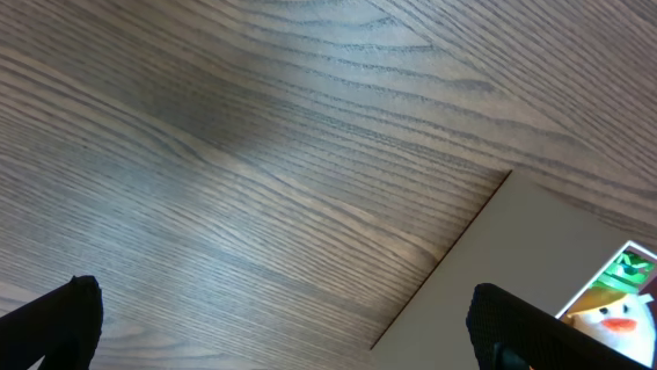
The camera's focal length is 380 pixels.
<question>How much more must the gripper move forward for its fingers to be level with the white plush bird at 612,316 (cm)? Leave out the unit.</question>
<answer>12.9</answer>
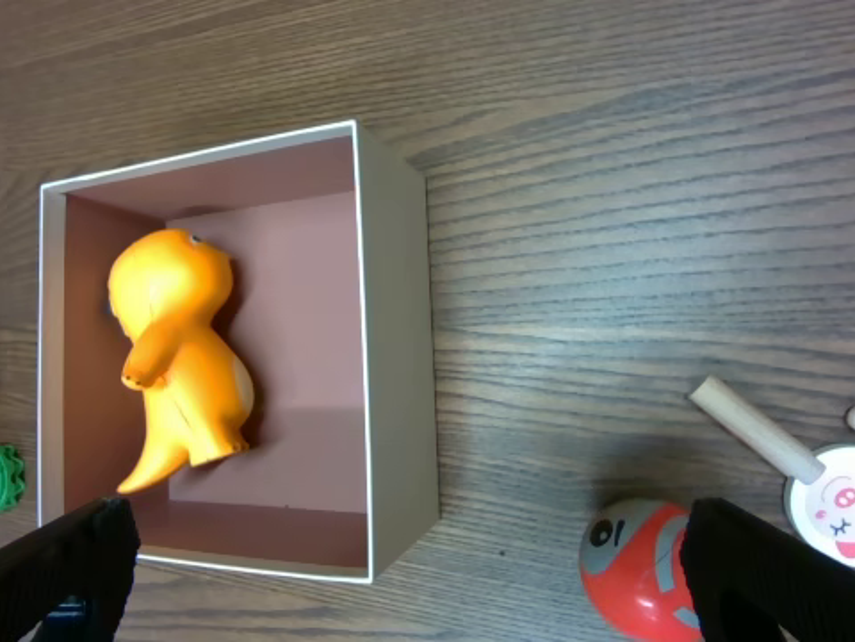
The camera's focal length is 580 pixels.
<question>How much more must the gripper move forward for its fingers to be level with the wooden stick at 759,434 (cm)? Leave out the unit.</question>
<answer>13.5</answer>
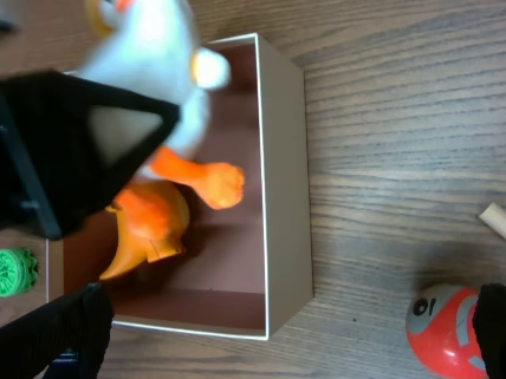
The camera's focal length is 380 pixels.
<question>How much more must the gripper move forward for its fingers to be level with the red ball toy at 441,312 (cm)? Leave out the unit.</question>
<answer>10.2</answer>
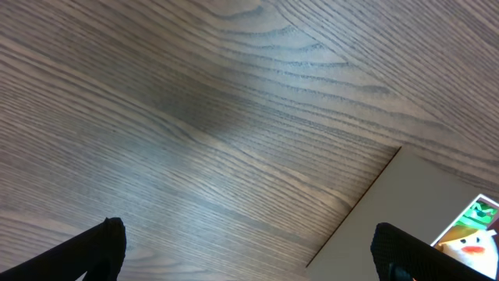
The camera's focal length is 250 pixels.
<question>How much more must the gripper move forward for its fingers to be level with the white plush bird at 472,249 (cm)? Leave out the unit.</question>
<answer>12.6</answer>
